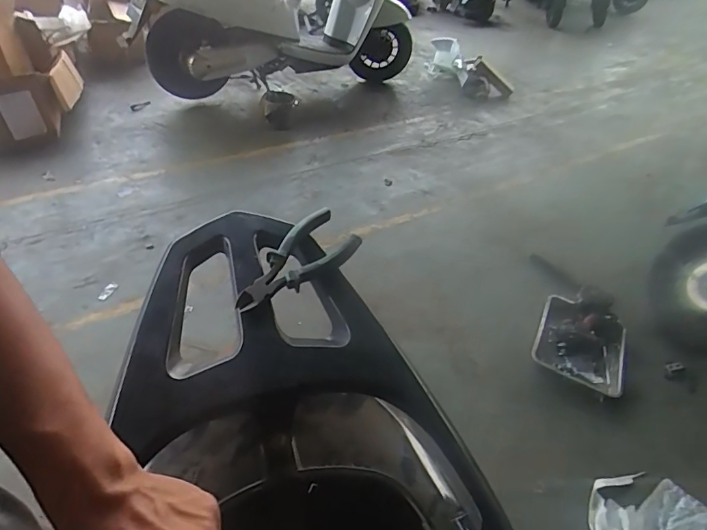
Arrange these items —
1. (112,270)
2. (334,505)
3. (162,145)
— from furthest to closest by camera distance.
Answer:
(162,145), (112,270), (334,505)

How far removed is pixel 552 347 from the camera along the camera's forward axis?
1565mm

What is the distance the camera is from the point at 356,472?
42.5 cm

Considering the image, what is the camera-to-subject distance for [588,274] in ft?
5.912

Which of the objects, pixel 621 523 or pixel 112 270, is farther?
pixel 112 270

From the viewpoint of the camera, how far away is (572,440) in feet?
4.382

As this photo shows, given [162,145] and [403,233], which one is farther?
[162,145]

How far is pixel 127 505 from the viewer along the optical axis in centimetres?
29.4

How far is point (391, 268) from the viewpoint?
1.811 meters

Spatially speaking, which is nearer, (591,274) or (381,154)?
(591,274)

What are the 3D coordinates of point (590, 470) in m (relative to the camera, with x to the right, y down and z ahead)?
(0.654, 0.567, 1.265)

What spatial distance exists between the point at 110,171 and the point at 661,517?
8.016 feet

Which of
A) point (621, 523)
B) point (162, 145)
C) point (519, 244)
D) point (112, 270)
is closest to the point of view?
point (621, 523)

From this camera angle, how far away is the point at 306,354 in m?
0.449

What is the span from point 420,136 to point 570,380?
177.8cm

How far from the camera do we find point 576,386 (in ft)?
4.817

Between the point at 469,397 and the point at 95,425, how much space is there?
1.276 m

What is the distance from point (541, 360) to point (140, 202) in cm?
173.9

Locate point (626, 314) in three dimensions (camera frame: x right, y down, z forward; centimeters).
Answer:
(100.6, 18.3, 168.8)

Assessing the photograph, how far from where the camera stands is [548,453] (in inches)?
51.37

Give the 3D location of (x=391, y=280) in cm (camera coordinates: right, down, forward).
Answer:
(14.4, 5.8, 173.6)

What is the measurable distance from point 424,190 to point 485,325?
923 mm

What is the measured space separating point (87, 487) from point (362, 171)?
2.199 meters
